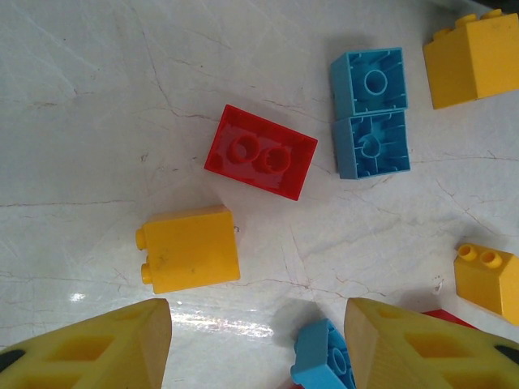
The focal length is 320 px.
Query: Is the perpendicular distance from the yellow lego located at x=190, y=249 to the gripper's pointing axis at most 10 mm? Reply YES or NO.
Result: NO
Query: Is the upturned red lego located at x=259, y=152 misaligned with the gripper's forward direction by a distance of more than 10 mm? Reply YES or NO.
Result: YES
